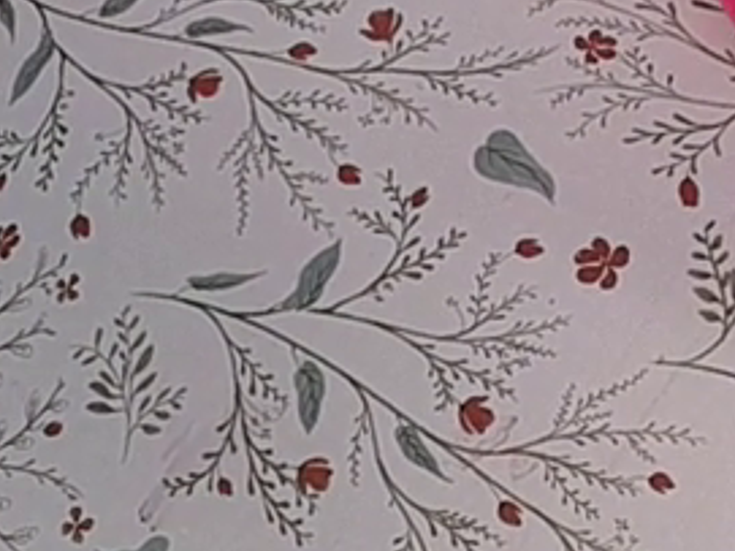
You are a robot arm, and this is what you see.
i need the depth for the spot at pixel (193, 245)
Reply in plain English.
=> The spot at pixel (193, 245) lies at roughly 32.9 cm from the camera.
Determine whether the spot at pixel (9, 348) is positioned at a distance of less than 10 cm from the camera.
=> nope
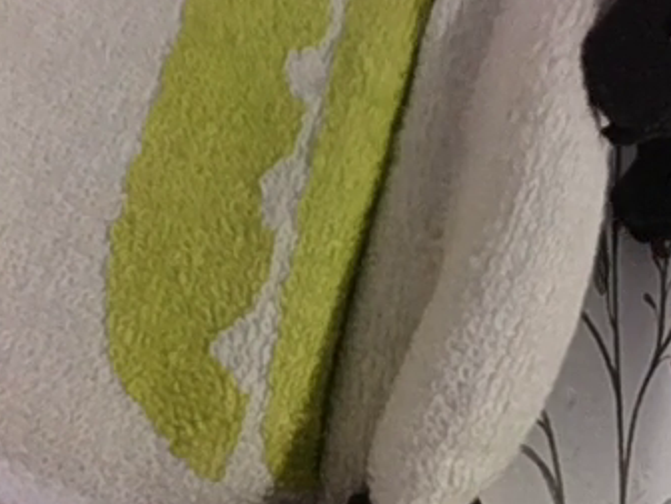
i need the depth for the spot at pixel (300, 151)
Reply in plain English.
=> The spot at pixel (300, 151) lies at roughly 10.4 cm from the camera.
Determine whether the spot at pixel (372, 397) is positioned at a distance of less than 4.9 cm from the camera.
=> nope
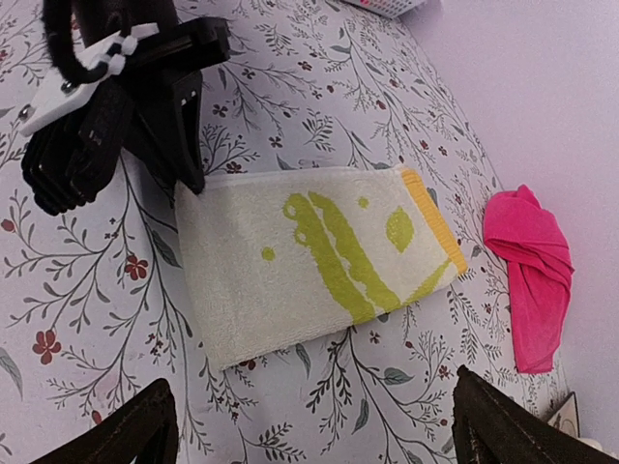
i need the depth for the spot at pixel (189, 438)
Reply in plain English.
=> The spot at pixel (189, 438) lies at roughly 15.4 cm from the camera.
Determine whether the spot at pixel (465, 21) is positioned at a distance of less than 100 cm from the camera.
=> yep
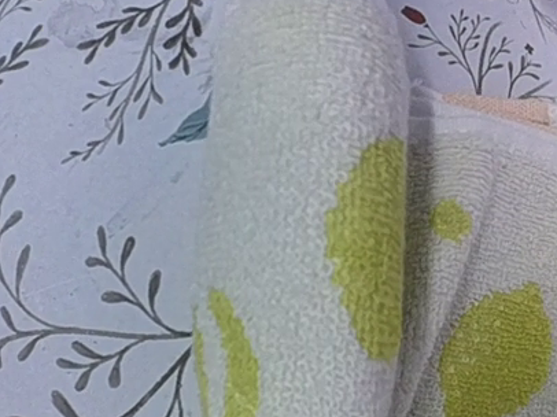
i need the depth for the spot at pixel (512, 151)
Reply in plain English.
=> The spot at pixel (512, 151) lies at roughly 11.7 cm from the camera.
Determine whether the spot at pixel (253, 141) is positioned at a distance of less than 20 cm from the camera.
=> yep
